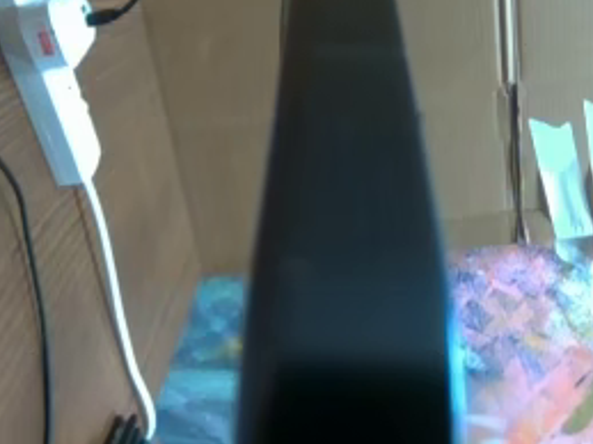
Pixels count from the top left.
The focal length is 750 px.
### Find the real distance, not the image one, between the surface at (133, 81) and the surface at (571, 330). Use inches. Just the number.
26.8

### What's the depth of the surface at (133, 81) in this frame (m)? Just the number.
0.849

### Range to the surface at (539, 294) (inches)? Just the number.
40.5

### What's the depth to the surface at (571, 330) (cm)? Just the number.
104.9

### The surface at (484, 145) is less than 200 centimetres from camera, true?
Yes.

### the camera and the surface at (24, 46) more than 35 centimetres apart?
Yes.

